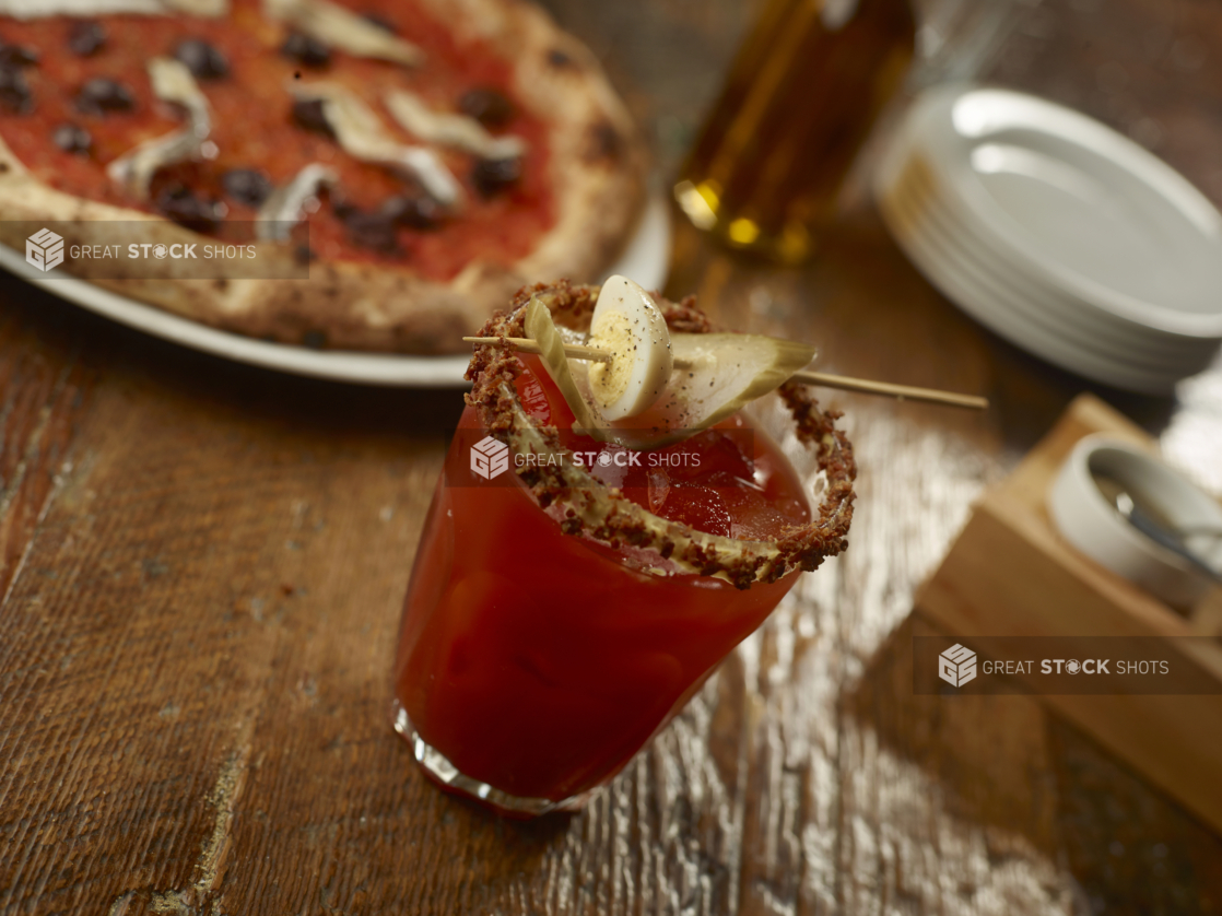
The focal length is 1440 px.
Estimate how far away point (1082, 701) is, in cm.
45.9
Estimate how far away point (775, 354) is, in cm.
31.3
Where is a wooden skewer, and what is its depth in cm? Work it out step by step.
Pixel: (800, 377)
Opposite edges: (463, 337), (987, 403)
Span in pixels = √((987 - 463)² + (403 - 337)²) = 528 px
Real span ≈ 12.3 cm
Distance = focal length · real span / span in pixels = 1440 · 12.3 / 528 = 33.5 cm
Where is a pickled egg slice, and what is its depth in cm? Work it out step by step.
Pixel: (629, 350)
Opposite edges: (627, 278), (630, 415)
Span in pixels = √((630 - 627)² + (415 - 278)²) = 137 px
Real span ≈ 2.9 cm
Distance = focal length · real span / span in pixels = 1440 · 2.9 / 137 = 30.5 cm
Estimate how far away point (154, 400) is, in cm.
43.0
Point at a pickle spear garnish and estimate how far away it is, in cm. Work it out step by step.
Pixel: (686, 386)
Opposite edges: (557, 386), (809, 362)
Span in pixels = √((809 - 557)² + (386 - 362)²) = 253 px
Real span ≈ 5.5 cm
Distance = focal length · real span / span in pixels = 1440 · 5.5 / 253 = 31.3 cm
